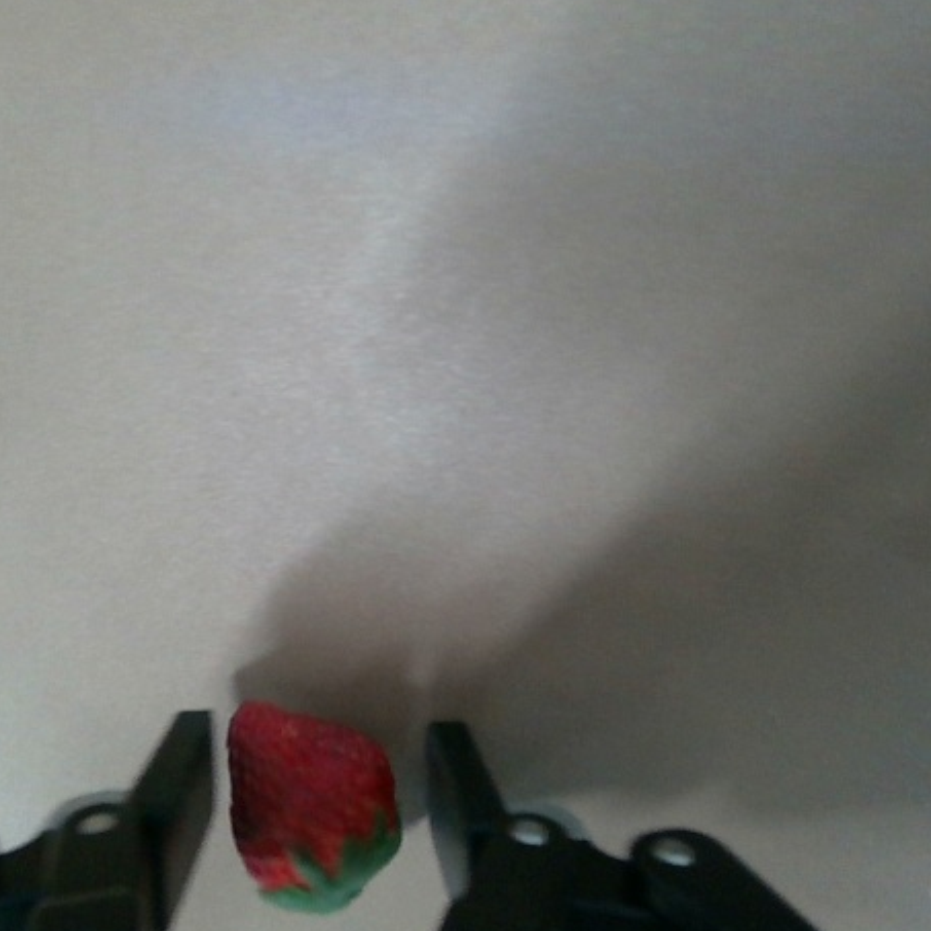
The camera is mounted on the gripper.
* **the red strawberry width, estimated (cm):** 3
